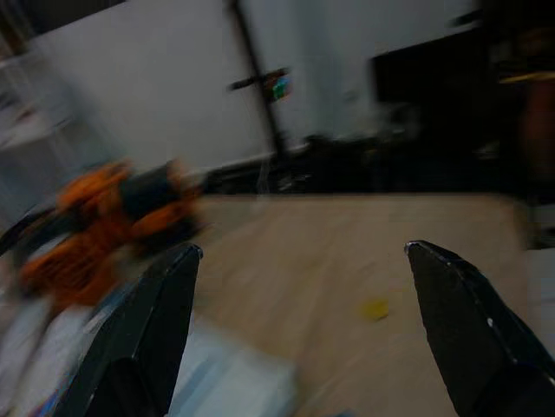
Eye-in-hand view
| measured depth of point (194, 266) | 4.0 in |
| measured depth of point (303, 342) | 9.8 in |
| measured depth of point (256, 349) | 10.0 in |
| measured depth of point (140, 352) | 2.6 in |
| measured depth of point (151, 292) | 3.1 in |
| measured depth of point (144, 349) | 2.7 in |
